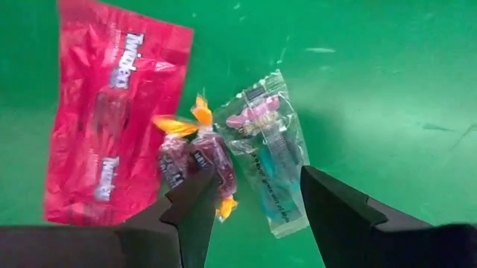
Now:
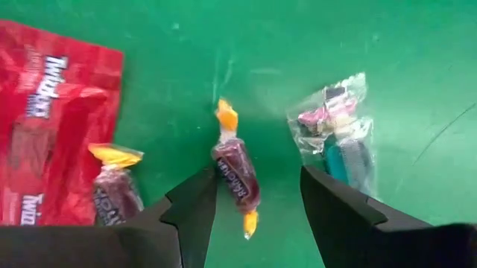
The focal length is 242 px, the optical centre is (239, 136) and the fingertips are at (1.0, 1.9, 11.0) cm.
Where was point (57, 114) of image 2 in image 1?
[135, 85]
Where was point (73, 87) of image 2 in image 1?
[148, 61]
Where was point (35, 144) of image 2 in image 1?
[115, 112]
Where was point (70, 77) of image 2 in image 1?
[146, 53]
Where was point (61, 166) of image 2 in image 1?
[135, 132]
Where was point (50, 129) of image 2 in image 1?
[128, 99]
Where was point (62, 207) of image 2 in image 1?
[133, 170]
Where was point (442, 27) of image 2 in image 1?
out of view
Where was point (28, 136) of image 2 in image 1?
[110, 105]
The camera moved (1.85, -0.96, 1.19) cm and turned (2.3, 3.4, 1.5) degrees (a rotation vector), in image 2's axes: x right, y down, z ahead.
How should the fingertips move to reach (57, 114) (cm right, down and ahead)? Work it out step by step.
Same point in image 1: (135, 85)
Lens distortion: small
Without the rotation = (135, 85) rotated by (-2.3, -3.4, -1.5) degrees = (117, 97)
Disparity in x = 117 - 57 = 60 px
Pixels from centre = 117 - 239 = -122 px
Depth = (focal length · move right - pixels from centre · move ahead) / disparity = (242 · 1.85 - (-122) · 1.19) / 60 = (447.7 - (-145.18)) / 60 = 592.88 / 60 = 9.9 cm
Right of the camera = (x - centre x) · depth / focal length = (57 - 239) · 9.9 / 242 = -7.4 cm
Down from the camera = (y - centre y) · depth / focal length = (114 - 136) · 9.9 / 242 = -0.9 cm
From the fingertips = (right, down, depth) - fingertips = (-7.4, -0.9, 9.9) - (1.0, 1.9, 11.0) = (-8.4, -2.8, -1.1) cm
Is that point where the fingertips would close? no
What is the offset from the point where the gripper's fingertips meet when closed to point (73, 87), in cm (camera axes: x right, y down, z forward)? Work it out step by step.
Same point in image 1: (148, 61)
Lens distortion: small
Without the rotation = (148, 61) rotated by (-2.3, -3.4, -1.5) degrees = (131, 72)
Disparity in x = 131 - 73 = 58 px
Pixels from centre = 131 - 239 = -108 px
Depth = (focal length · move right - pixels from centre · move ahead) / disparity = (242 · 1.85 - (-108) · 1.19) / 58 = (447.7 - (-128.52)) / 58 = 576.22 / 58 = 9.9 cm
Right of the camera = (x - centre x) · depth / focal length = (73 - 239) · 9.9 / 242 = -6.8 cm
Down from the camera = (y - centre y) · depth / focal length = (87 - 136) · 9.9 / 242 = -2.0 cm
From the fingertips = (right, down, depth) - fingertips = (-6.8, -2.0, 9.9) - (1.0, 1.9, 11.0) = (-7.8, -3.9, -1.1) cm
Is that point where the fingertips would close? no
